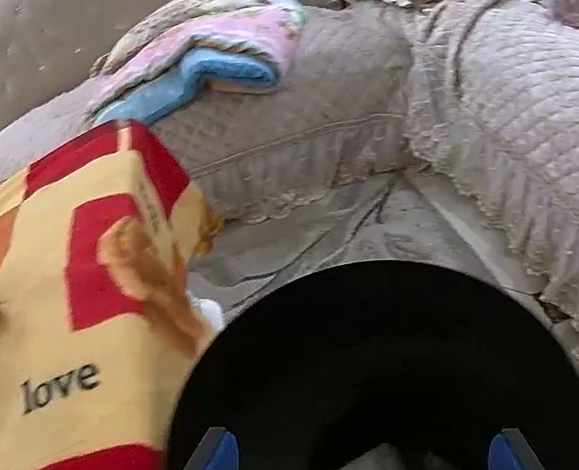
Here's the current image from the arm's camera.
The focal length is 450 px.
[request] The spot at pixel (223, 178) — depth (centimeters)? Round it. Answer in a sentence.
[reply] Along the camera's viewing axis, the spot at pixel (223, 178) is 105 centimeters out.
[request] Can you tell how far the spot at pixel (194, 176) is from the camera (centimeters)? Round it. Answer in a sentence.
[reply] The distance between the lens and the spot at pixel (194, 176) is 103 centimeters.
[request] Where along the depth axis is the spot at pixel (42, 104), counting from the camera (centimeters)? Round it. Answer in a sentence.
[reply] From the viewpoint of this photo, the spot at pixel (42, 104) is 139 centimeters away.
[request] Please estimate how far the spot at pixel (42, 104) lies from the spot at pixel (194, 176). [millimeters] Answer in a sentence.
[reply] The 3D distance between the spot at pixel (42, 104) and the spot at pixel (194, 176) comes to 844 millimeters.
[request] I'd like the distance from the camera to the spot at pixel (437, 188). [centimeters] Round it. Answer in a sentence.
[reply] Seen from the camera, the spot at pixel (437, 188) lies at a depth of 104 centimeters.
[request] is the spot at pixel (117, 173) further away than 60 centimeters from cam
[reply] Nope.
